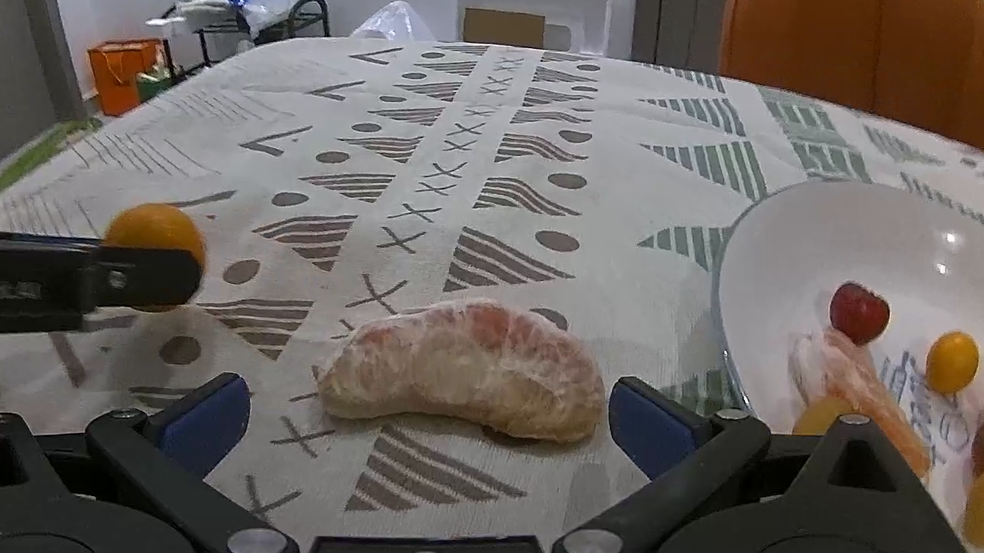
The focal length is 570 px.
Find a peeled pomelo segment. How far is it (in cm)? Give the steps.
Location: (464, 371)
Endpoints: (335, 350), (602, 381)
Apparent size = sqrt((602 - 335)^2 + (381 - 350)^2) = 269 px
Actual size: about 8.4 cm
Depth = focal length * actual size / apparent size = 570 * 8.4 / 269 = 17.8 cm
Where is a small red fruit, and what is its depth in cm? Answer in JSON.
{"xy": [859, 313], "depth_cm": 16.2}
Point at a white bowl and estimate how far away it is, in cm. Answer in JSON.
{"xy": [786, 243], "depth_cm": 18.8}
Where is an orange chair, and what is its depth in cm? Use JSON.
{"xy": [863, 21], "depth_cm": 50.0}
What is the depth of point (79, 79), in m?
2.302
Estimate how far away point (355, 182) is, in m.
0.279
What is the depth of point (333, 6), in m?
1.795
